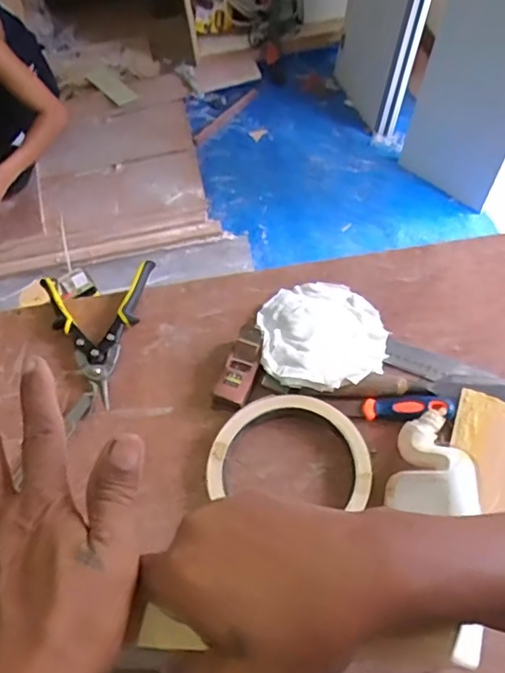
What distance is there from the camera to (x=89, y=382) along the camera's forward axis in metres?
0.763

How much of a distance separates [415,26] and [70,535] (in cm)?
255.0

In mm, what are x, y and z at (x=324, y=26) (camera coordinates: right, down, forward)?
(305, -1304, 2397)

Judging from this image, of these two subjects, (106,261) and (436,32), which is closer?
(106,261)

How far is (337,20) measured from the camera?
2332mm

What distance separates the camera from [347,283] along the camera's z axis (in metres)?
0.811

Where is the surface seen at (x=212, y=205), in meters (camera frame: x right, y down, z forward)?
(-0.143, -0.470, 2.028)

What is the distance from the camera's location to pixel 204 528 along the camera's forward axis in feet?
0.855

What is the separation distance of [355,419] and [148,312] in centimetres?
32.8

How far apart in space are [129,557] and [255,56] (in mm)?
2492

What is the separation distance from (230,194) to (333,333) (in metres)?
1.412

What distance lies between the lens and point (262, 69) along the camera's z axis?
237.7 cm

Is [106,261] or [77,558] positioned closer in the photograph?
[77,558]

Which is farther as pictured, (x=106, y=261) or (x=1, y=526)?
(x=106, y=261)

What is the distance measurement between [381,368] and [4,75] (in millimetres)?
1512

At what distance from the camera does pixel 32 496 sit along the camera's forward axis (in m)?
0.274

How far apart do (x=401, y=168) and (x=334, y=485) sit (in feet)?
5.411

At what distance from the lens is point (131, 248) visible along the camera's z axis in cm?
194.3

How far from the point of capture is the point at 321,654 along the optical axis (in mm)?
227

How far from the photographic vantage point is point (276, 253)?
1888 millimetres

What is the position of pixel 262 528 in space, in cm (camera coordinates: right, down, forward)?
(0.5, 8.7, 25.7)

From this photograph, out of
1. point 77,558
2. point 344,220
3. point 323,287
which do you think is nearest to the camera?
point 77,558

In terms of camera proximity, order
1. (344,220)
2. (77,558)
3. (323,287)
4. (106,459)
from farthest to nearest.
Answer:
(344,220)
(323,287)
(106,459)
(77,558)
